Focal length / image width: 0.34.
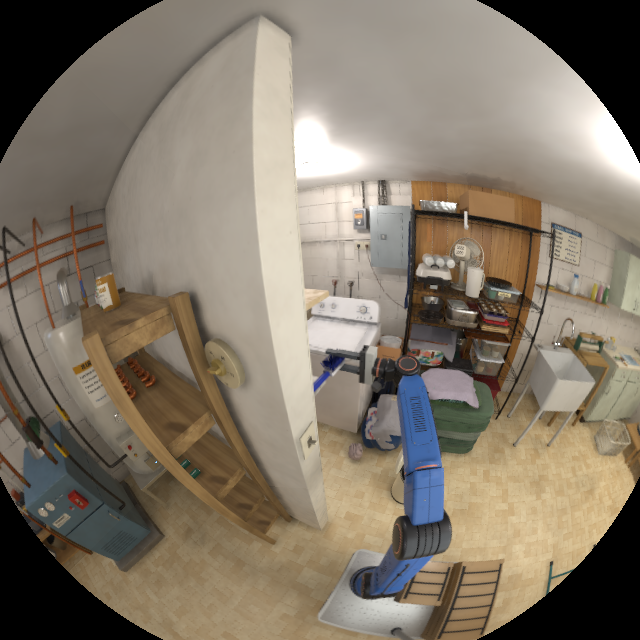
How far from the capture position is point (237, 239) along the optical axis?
0.300m

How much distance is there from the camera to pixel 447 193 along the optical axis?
1.506 meters

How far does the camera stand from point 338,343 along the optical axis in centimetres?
160.2

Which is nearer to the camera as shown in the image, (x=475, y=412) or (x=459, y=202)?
(x=475, y=412)

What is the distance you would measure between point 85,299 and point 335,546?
2.141 meters

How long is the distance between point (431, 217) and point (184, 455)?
246.3 cm

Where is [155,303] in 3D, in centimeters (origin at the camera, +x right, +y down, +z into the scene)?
(-41.0, -4.1, 42.6)

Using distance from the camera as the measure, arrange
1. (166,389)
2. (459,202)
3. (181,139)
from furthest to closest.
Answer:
(459,202) → (166,389) → (181,139)

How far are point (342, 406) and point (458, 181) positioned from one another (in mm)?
2228

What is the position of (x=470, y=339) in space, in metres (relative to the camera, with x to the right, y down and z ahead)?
(1.625, 0.211, 1.920)

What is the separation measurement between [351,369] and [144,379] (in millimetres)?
792

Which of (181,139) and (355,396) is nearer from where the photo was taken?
(181,139)

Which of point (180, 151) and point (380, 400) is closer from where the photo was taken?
point (180, 151)

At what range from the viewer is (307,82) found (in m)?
0.359

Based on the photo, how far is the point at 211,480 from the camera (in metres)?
0.576

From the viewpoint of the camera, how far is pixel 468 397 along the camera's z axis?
121.7cm

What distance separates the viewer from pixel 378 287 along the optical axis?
2.214m

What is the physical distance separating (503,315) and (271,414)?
6.030 ft

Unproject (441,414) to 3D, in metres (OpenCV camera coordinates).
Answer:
(0.906, 0.705, 1.318)

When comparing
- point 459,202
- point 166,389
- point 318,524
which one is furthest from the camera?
point 459,202

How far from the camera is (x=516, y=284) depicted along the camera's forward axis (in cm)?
148.2

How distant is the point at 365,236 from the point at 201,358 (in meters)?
1.988

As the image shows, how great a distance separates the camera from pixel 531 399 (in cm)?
162.0
